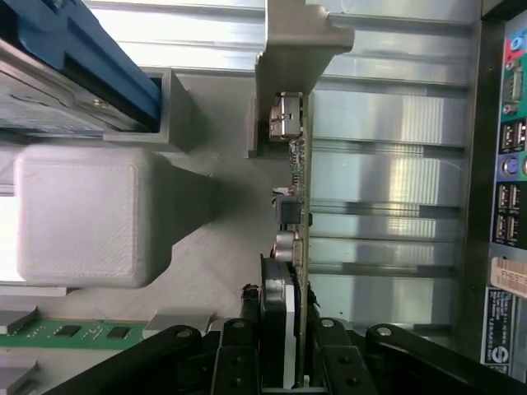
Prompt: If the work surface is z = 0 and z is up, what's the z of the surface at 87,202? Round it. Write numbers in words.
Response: fourteen centimetres

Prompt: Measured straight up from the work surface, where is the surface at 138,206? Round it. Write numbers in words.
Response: fourteen centimetres

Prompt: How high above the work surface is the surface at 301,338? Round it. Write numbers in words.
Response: nine centimetres

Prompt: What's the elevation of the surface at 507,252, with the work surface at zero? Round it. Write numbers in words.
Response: three centimetres

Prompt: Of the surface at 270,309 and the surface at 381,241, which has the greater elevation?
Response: the surface at 270,309

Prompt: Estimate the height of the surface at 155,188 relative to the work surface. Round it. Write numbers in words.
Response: fourteen centimetres

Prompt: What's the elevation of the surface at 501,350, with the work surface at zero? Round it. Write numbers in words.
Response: two centimetres

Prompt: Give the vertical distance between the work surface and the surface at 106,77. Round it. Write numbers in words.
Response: nine centimetres

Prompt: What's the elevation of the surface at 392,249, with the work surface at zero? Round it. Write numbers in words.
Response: zero centimetres

